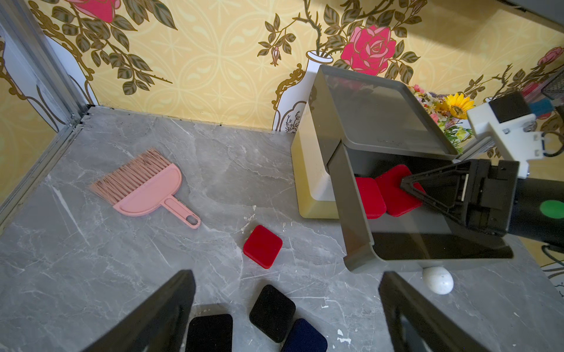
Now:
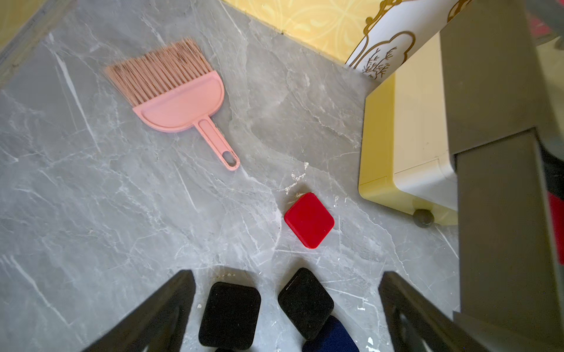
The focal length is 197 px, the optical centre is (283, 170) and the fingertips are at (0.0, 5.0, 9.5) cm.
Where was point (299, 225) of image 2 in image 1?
[255, 253]
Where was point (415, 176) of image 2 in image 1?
[317, 186]
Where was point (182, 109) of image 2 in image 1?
[150, 196]
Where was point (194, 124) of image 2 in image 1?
[161, 203]
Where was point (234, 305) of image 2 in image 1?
[210, 331]
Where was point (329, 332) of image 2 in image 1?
[297, 331]
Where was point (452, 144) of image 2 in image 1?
[323, 159]
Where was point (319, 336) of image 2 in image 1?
[288, 337]
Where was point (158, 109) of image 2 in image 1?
[132, 201]
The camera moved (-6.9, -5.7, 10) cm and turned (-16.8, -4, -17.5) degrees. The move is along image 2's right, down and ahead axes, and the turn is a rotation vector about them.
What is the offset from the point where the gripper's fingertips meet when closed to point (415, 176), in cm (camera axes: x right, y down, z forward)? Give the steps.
In image 1: (317, 186)
Lens distortion: small
Corrected for the turn = (317, 186) rotated by (16.8, 4, 17.5) degrees = (334, 140)
Shift in x = 334 - 415 = -81 px
Pixels from centre = 334 - 283 = 51 px
Depth = (focal length · move right - pixels from centre · move ahead) / shift = (197 · (-6.9) - 51 · 10) / (-81) = (-1359.3 - 510) / (-81) = -1869.3 / (-81) = 23.1 cm
Right of the camera = (x - centre x) · depth / focal length = (415 - 283) · 23.1 / 197 = 15.5 cm
Down from the camera = (y - centre y) · depth / focal length = (176 - 170) · 23.1 / 197 = 0.7 cm
From the fingertips = (right, down, depth) - fingertips = (15.5, 0.7, 23.1) - (0.0, 5.0, 9.5) = (15.5, -4.3, 13.6) cm
Between the fingers? no
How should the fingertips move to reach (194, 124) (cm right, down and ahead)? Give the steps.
In image 1: (161, 203)
Lens distortion: small, but non-square pixels can throw off triangulation
Estimated depth ≈ 26.7 cm
Right of the camera ≈ -12.1 cm
Down from the camera ≈ -5.9 cm
From the fingertips = (right, down, depth) - fingertips = (-12.1, -5.9, 26.7) - (0.0, 5.0, 9.5) = (-12.1, -10.9, 17.2) cm
Between the fingers? no
